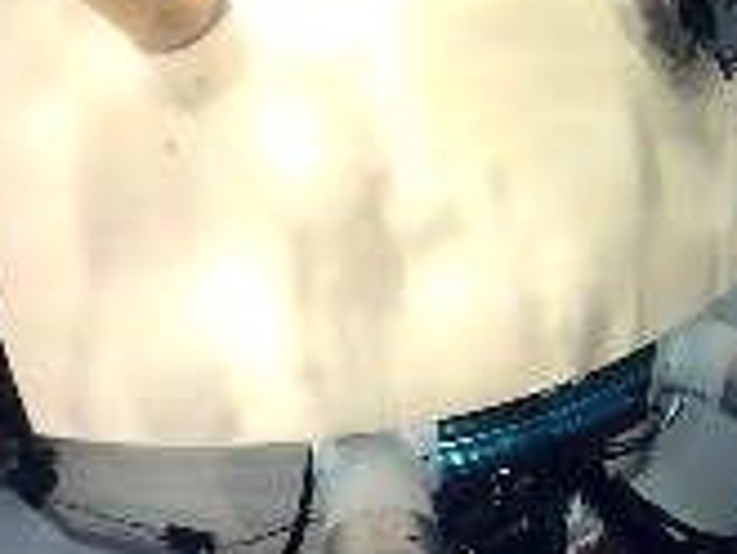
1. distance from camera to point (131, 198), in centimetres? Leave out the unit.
24.2
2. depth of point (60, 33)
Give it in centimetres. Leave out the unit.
19.4
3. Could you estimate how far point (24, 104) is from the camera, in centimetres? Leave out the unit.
20.1
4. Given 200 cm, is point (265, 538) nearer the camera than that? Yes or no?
yes
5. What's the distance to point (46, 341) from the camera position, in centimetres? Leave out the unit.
25.2
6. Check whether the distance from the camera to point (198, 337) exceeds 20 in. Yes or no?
no
